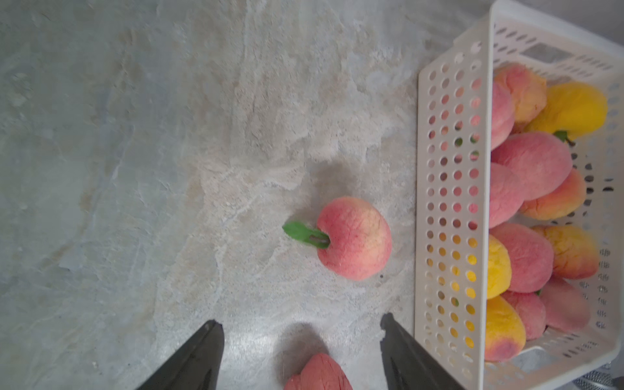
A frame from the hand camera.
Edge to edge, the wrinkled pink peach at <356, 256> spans 5cm.
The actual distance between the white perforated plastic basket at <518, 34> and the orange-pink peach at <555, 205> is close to 18cm.
